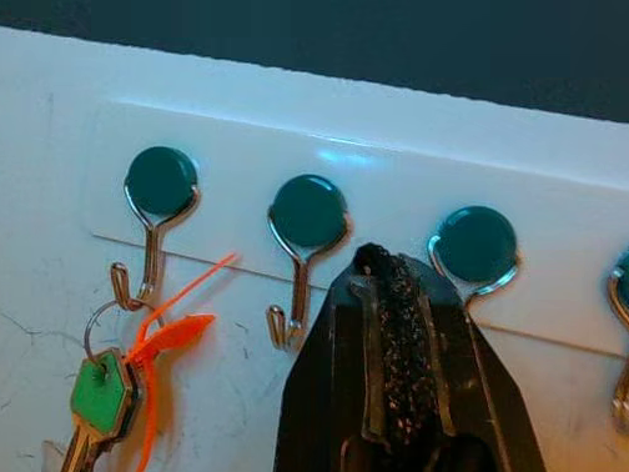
is the skinny orange plastic tag further away than 3 inches from cam yes
please estimate depth for the point at (357, 206)
[inches] 5.3 inches
